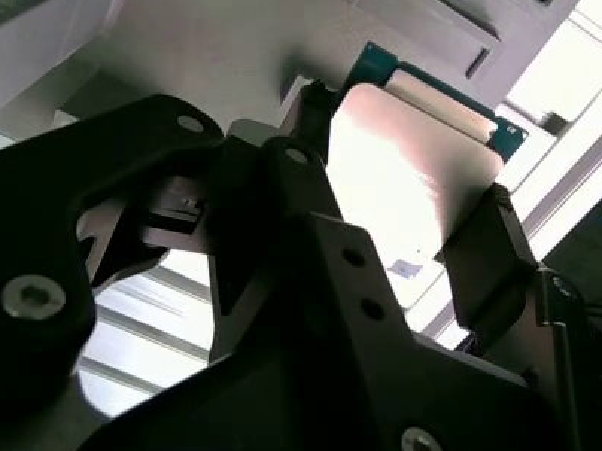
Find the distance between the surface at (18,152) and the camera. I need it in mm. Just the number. 88
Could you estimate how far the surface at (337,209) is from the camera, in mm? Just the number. 103
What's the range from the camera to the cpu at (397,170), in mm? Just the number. 143
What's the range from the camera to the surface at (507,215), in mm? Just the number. 140
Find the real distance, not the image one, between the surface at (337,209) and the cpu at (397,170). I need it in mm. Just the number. 44
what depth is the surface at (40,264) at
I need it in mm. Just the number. 72
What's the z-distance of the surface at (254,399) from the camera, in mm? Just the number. 70
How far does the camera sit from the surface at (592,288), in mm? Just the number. 1231
